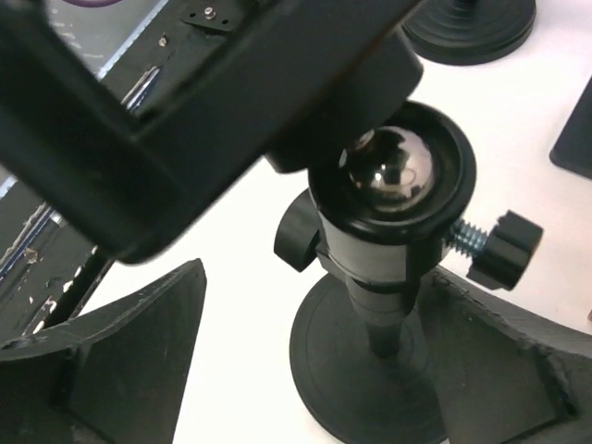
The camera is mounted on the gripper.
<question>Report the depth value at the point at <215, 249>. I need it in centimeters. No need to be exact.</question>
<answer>29 centimeters.</answer>
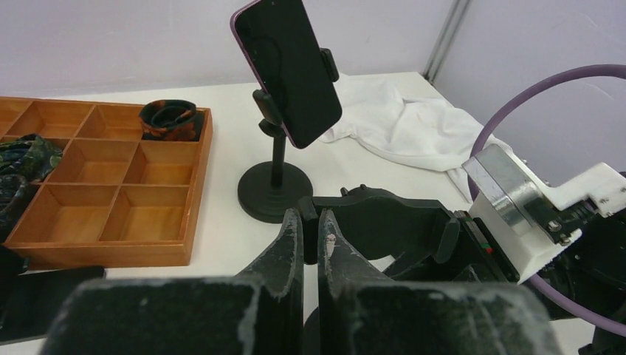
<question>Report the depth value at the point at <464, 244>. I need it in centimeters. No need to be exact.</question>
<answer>20 centimeters.</answer>
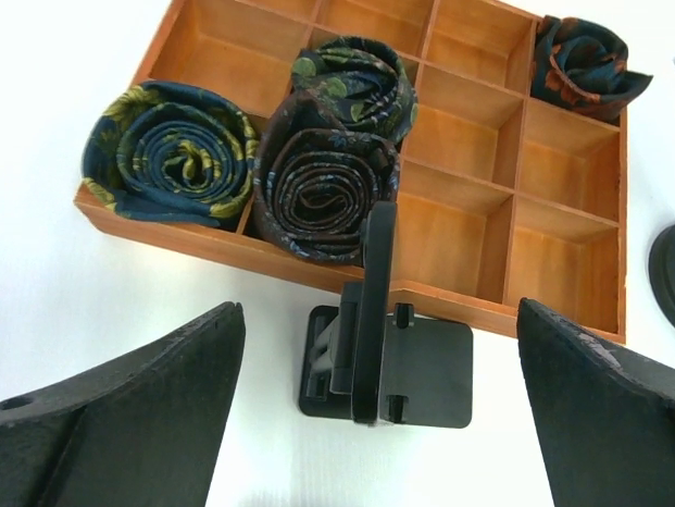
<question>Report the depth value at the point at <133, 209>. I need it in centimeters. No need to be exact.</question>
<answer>25 centimeters.</answer>
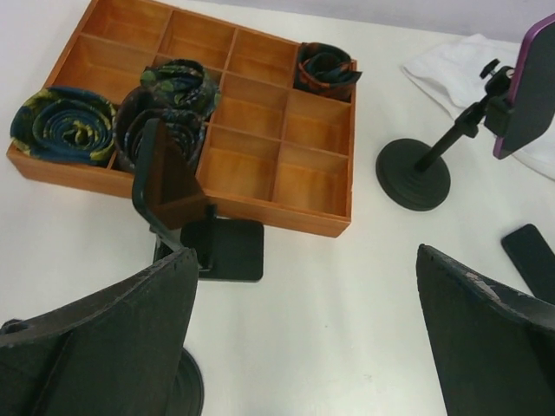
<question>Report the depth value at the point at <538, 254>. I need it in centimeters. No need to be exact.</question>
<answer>50 centimeters.</answer>
